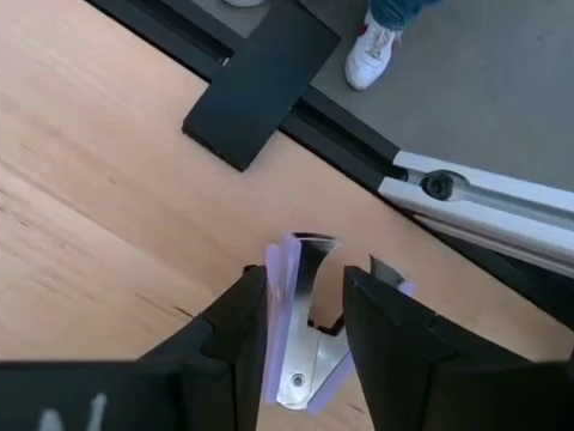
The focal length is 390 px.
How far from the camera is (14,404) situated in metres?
0.034

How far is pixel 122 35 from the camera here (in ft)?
0.409

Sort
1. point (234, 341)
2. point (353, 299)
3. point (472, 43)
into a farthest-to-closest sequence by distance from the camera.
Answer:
point (472, 43) → point (353, 299) → point (234, 341)

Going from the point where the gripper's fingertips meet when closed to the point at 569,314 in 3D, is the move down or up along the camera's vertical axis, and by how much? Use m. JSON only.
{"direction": "down", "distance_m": 0.021}

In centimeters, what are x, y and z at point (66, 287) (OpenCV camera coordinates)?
(-6.7, 2.2, 11.4)

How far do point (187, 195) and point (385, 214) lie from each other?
7.2cm

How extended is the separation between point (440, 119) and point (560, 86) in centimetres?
6.4

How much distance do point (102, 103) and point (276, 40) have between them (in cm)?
6.2

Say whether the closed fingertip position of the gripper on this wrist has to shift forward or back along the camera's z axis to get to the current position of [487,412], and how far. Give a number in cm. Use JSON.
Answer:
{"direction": "back", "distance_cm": 6.4}

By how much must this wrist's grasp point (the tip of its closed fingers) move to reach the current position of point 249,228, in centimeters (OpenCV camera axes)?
(-1.9, -1.6, 2.1)

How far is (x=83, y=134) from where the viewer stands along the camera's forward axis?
0.390 feet

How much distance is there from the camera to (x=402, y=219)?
14.6cm

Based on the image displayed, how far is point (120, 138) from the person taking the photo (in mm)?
122

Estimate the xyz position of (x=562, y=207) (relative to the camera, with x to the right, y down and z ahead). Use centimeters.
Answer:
(8.2, -0.2, 11.8)

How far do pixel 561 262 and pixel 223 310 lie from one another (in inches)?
4.25

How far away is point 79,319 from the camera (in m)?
0.115

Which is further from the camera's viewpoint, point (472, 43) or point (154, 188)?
point (472, 43)

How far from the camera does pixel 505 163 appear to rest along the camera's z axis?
6.42 inches

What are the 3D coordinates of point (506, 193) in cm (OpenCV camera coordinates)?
(7.0, -0.7, 12.6)

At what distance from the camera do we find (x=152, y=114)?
12.5 cm

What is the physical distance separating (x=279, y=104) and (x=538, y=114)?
0.385 ft

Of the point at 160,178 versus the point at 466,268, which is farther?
the point at 466,268

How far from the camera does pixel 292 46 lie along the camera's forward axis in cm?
13.4

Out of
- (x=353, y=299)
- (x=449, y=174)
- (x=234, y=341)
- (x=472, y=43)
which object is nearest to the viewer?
(x=234, y=341)

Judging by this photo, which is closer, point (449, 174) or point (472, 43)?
point (449, 174)

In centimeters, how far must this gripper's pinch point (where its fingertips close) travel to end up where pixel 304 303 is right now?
1.0

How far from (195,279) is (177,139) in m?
0.046
